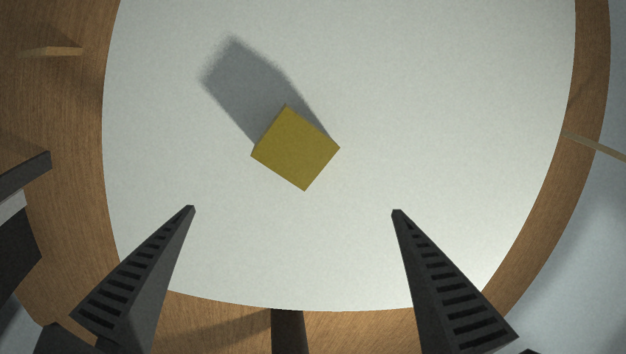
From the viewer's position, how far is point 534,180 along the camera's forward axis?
11.43 inches

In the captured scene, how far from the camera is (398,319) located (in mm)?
1980

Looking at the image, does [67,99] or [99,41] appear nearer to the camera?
[99,41]

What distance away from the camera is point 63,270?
1.277m

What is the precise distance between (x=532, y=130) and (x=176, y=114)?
467 mm

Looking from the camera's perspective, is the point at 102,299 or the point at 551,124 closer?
the point at 102,299

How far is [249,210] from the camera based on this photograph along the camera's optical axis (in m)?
0.234

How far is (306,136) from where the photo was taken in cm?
17.8

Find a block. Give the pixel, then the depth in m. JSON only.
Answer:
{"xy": [294, 147], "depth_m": 0.180}

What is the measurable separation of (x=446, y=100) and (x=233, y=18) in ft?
0.733

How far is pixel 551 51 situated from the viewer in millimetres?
204

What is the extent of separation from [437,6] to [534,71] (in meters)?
0.201

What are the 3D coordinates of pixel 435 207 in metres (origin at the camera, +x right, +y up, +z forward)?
(0.153, -0.038, 0.268)

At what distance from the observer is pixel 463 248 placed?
31.1 centimetres

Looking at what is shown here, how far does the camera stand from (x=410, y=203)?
0.852 ft

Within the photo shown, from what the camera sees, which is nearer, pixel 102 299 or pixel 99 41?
pixel 102 299

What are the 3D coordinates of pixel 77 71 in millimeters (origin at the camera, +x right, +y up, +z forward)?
(-1378, 616, 806)

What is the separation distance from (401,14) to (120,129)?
0.972 ft
